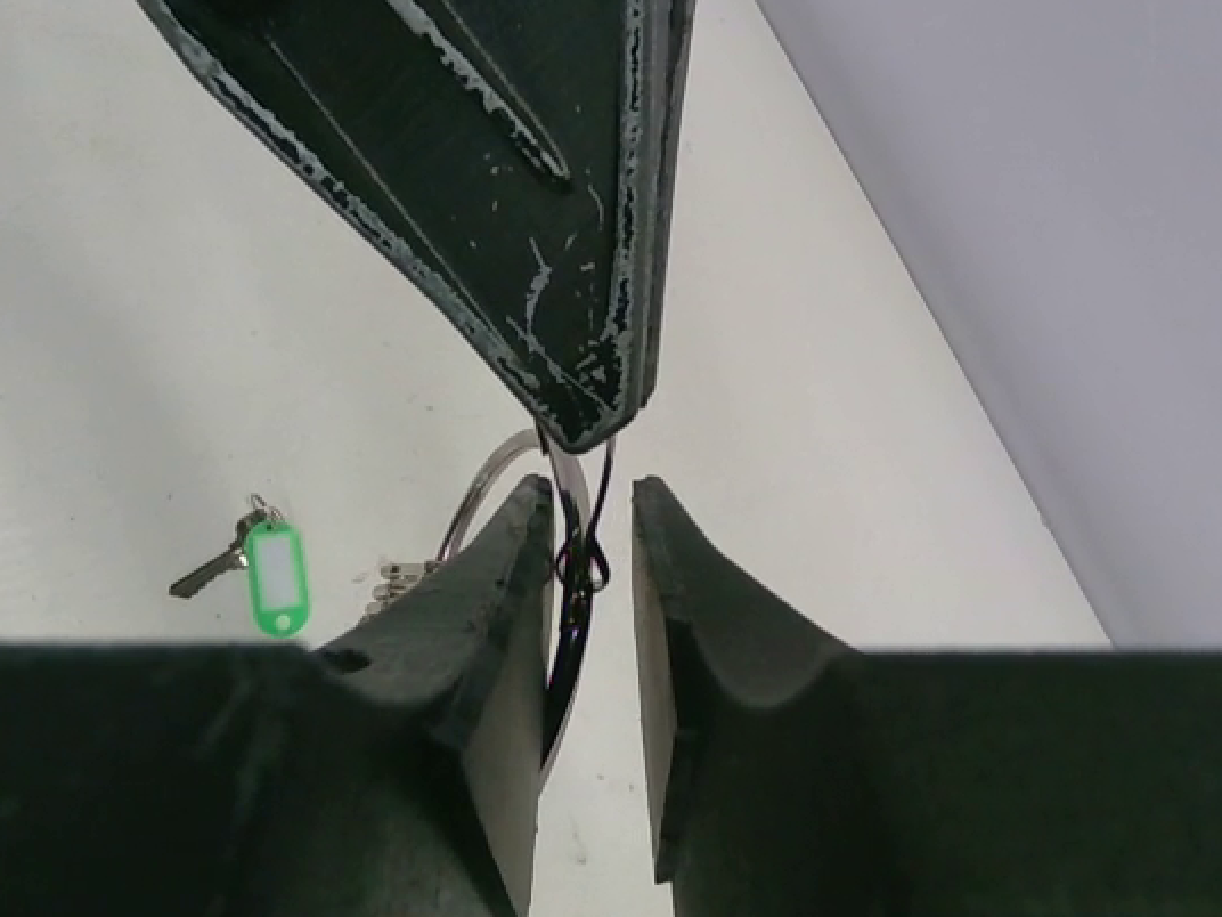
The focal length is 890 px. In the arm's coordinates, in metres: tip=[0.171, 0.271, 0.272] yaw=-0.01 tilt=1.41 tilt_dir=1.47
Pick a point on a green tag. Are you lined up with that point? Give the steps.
Green tag: at (272, 544)
Going straight down, the gripper lands at: (266, 710)
Error right in the picture ≈ -0.010 m
Error up in the picture ≈ 0.065 m
Picture right, in the arm's axes = (cos(yaw), sin(yaw)) = (cos(-0.01), sin(-0.01)) = (1.000, -0.010)
Picture up, in the arm's axes = (-sin(yaw), cos(yaw)) = (0.010, 1.000)
Move = error right × picture right + error up × picture up = -0.010 × (1.000, -0.010) + 0.065 × (0.010, 1.000) = (-0.009, 0.065) m
Target = tip + move = (0.171, 0.271) + (-0.009, 0.065) = (0.162, 0.336) m
Length of the move = √((-0.009)² + 0.065²) = 0.066 m
Lined up (within 0.02 m)? 0.066 ≥ 0.02, so no
